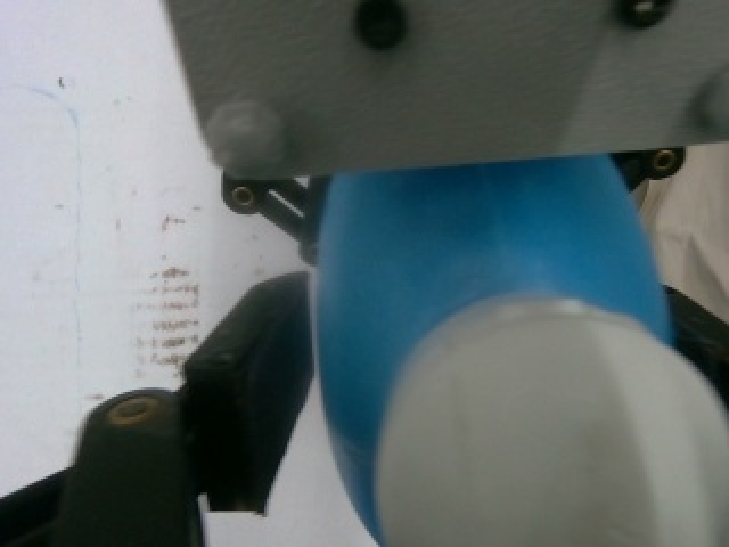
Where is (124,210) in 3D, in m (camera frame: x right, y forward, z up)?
(-0.153, 0.332, 0.040)

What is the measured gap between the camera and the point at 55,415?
0.336m

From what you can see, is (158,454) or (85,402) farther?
(85,402)

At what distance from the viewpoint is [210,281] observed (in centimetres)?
32.9

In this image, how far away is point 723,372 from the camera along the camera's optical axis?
0.082 metres

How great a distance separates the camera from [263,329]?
0.107 meters

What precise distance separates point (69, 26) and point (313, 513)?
13.82 inches

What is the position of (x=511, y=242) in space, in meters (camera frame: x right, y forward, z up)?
(0.022, 0.073, 0.005)

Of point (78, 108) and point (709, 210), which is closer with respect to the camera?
point (78, 108)

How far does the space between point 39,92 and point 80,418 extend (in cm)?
21.0

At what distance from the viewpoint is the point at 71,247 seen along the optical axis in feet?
1.097

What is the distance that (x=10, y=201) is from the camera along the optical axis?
13.23 inches

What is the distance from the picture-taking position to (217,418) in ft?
0.305

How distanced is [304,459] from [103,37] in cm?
30.1

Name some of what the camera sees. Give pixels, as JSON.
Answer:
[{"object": "white cap", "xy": [554, 420]}]

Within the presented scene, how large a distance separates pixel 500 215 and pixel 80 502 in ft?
0.232

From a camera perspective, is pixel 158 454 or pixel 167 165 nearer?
pixel 158 454

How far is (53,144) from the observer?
33.4 centimetres
